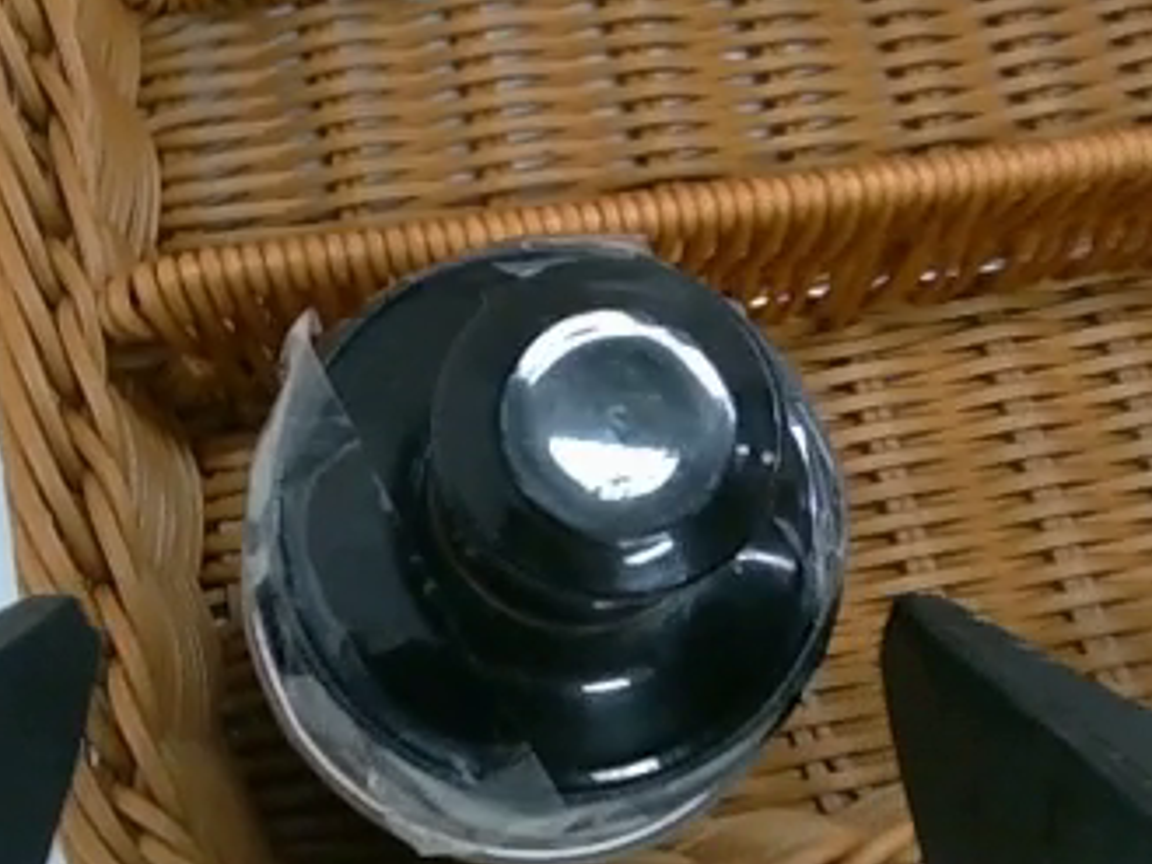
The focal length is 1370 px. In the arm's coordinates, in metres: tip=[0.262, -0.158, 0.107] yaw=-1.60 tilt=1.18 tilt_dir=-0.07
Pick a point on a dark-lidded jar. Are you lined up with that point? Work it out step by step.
Dark-lidded jar: at (551, 547)
Spot straight below the gripper: (479, 629)
Error right in the picture ≈ 0.002 m
Error up in the picture ≈ -0.003 m
Picture right, in the arm's axes = (cos(yaw), sin(yaw)) = (cos(-1.60), sin(-1.60)) = (-0.029, -1.000)
Picture up, in the arm's axes = (-sin(yaw), cos(yaw)) = (1.000, -0.029)
Move = error right × picture right + error up × picture up = 0.002 × (-0.029, -1.000) + (-0.003) × (1.000, -0.029) = (-0.003, -0.002) m
Target = tip + move = (0.262, -0.158) + (-0.003, -0.002) = (0.259, -0.160) m
Distance to move = √((-0.003)² + (-0.002)²) = 0.004 m
Lined up (within 0.02 m)? 0.004 < 0.02, so yes
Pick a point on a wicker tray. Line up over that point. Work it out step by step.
Wicker tray: at (901, 180)
Spot straight below the gripper: (479, 629)
Error right in the picture ≈ 0.064 m
Error up in the picture ≈ 0.074 m
Picture right, in the arm's axes = (cos(yaw), sin(yaw)) = (cos(-1.60), sin(-1.60)) = (-0.029, -1.000)
Picture up, in the arm's axes = (-sin(yaw), cos(yaw)) = (1.000, -0.029)
Move = error right × picture right + error up × picture up = 0.064 × (-0.029, -1.000) + 0.074 × (1.000, -0.029) = (0.072, -0.066) m
Target = tip + move = (0.262, -0.158) + (0.072, -0.066) = (0.334, -0.224) m
Distance to move = √(0.072² + (-0.066)²) = 0.098 m
Lined up before the move (within 0.02 m)? 0.098 ≥ 0.02, so no
